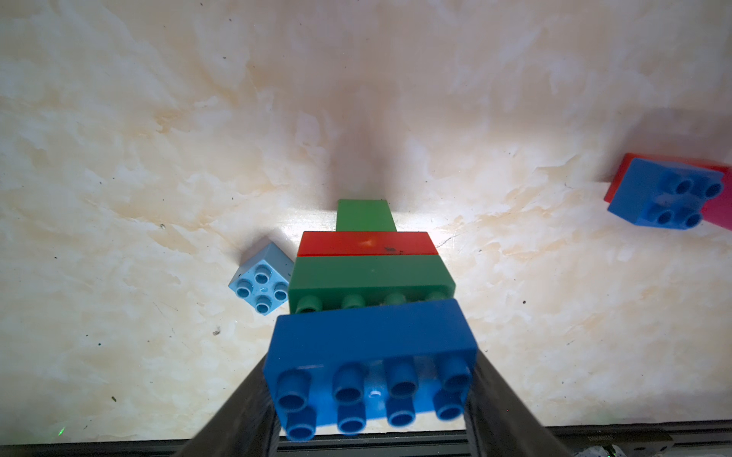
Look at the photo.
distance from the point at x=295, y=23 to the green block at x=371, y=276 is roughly 4.7 inches
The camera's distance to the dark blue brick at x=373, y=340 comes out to 3.1 inches.
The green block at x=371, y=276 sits 4.0 inches from the camera.
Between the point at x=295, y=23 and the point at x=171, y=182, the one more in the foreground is the point at x=295, y=23.
